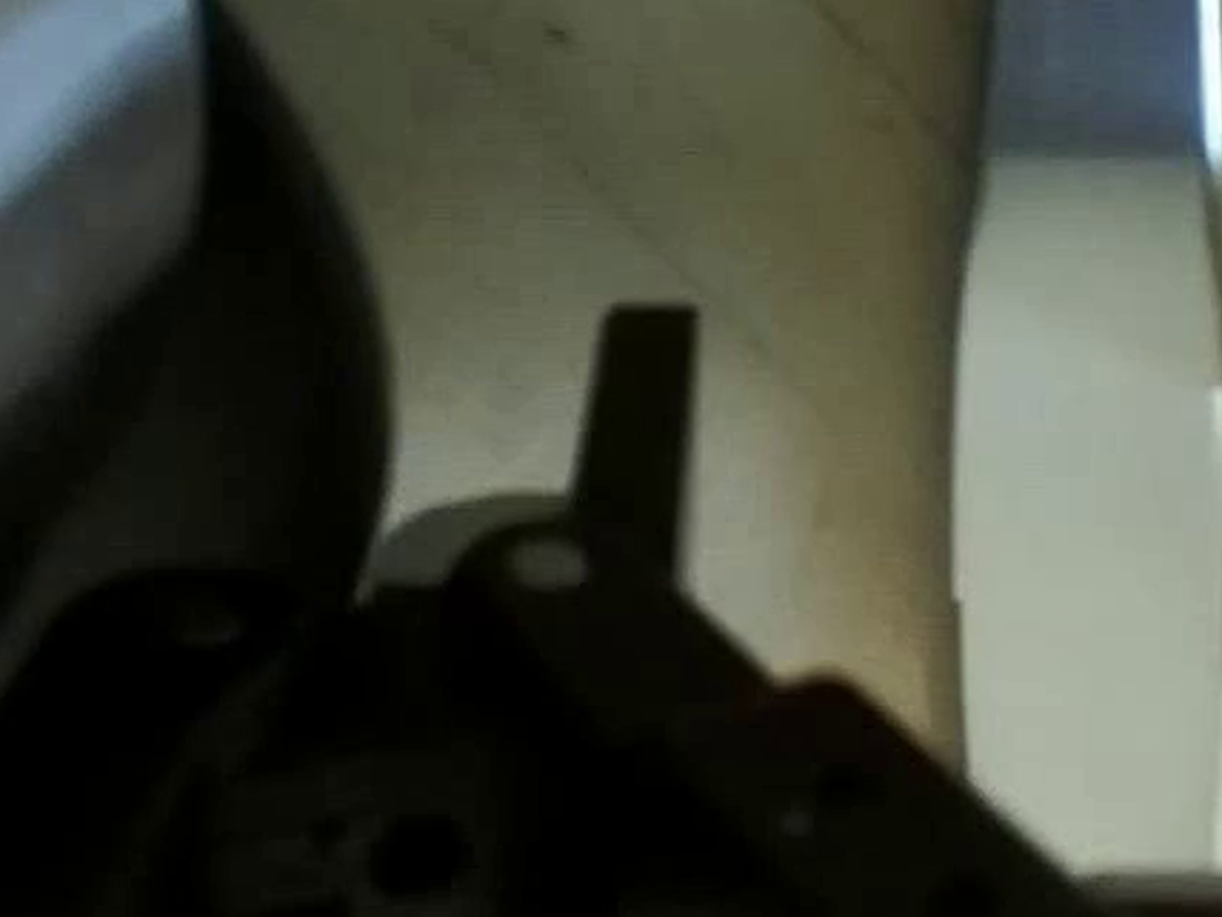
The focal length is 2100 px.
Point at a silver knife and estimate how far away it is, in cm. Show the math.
Pixel: (1086, 341)
Edges: (995, 11), (1217, 11)
Span in the image = 1217 - 995 = 222 px
True span ~ 1.6 cm
Distance from the camera = focal length * true span / span in the image = 2100 * 1.6 / 222 = 15.1 cm
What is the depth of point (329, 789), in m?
0.112
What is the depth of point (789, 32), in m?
0.160
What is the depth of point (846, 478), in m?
0.174
